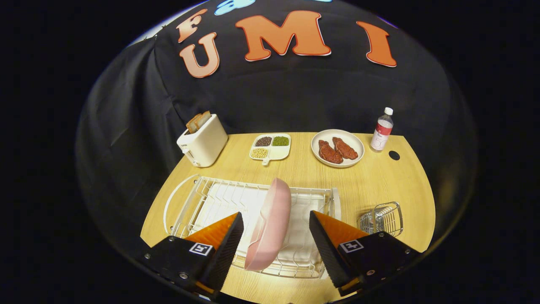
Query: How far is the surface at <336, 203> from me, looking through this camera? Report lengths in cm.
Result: Close to 20.5 cm.
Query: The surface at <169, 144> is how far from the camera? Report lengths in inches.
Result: Estimated at 27.9 in.
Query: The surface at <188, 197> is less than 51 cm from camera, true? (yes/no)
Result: Yes
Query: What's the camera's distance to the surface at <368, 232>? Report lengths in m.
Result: 0.197 m or so.
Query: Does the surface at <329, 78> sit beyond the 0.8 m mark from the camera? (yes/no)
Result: No
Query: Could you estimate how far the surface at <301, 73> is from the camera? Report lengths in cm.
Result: 42.3 cm from the camera.
